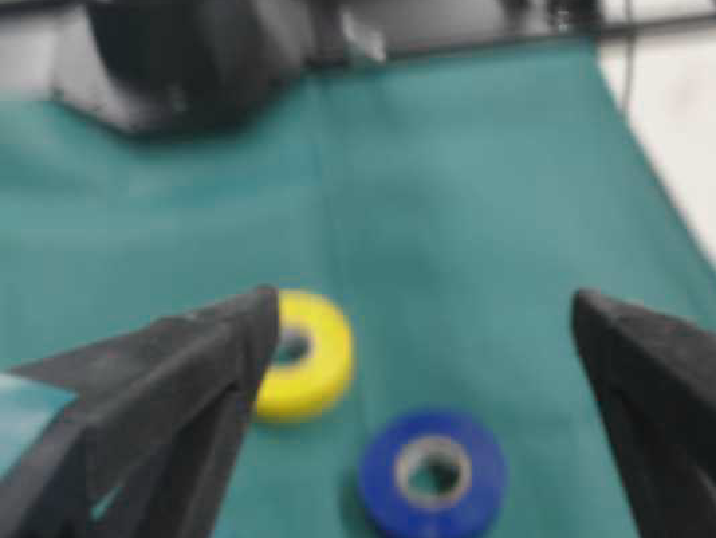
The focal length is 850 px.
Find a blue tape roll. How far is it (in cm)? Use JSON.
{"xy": [421, 521], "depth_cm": 42.3}
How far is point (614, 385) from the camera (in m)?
0.142
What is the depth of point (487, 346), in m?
0.513
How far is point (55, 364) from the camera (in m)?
0.114
